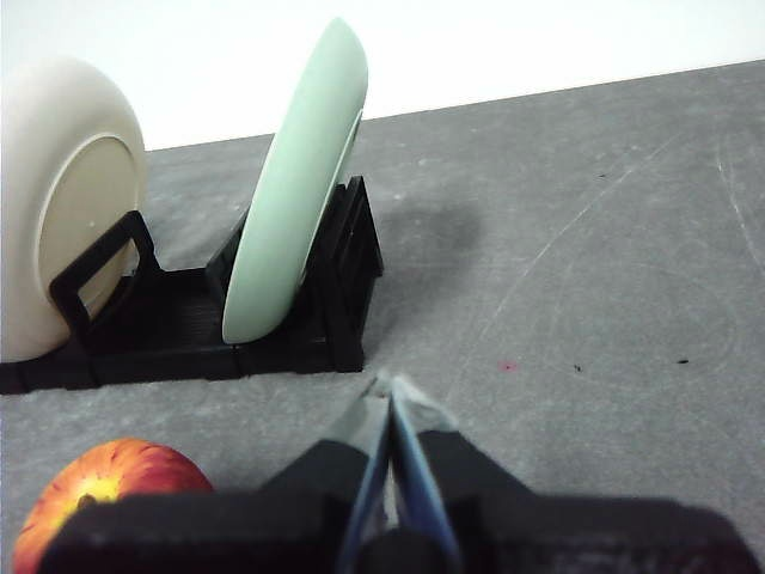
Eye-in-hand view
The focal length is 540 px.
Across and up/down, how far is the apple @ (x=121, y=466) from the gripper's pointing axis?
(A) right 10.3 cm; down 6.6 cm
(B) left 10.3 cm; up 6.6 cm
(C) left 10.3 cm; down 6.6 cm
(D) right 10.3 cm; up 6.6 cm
C
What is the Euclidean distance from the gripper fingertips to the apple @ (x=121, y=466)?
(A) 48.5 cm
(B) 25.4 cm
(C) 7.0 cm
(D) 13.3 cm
D
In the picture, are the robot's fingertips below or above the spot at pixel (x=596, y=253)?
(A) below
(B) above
A
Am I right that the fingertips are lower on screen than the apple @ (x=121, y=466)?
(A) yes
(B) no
B
